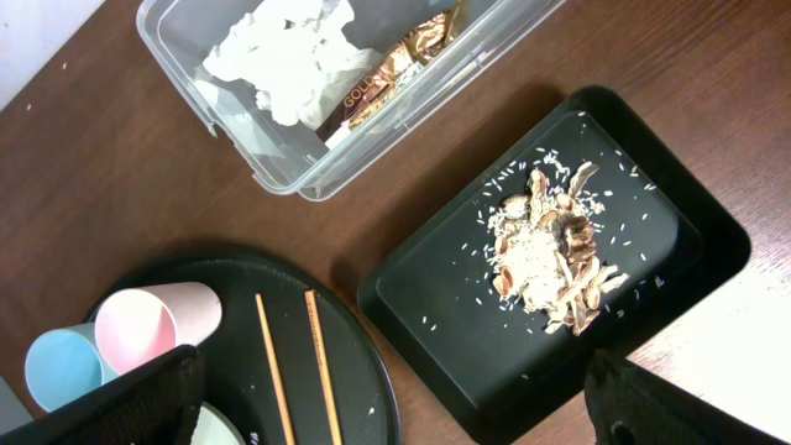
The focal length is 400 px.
> Is 5 in more than the distance from the fingertips to the pink cup seen at (155, 317)?
a) No
b) Yes
a
> Horizontal and vertical move so the jaws point at the blue cup seen at (67, 370)?
a) left by 12 in; down by 8 in
b) right by 12 in; up by 8 in
c) left by 12 in; up by 8 in
d) right by 12 in; down by 8 in
a
> How far am I from the black rectangular tray seen at (501, 371), measured at the fingertips?
a) 20 in
b) 12 in
b
> Is the gap between the fingertips and the round black tray seen at (240, 272) smaller than 20 in?
a) Yes
b) No
a
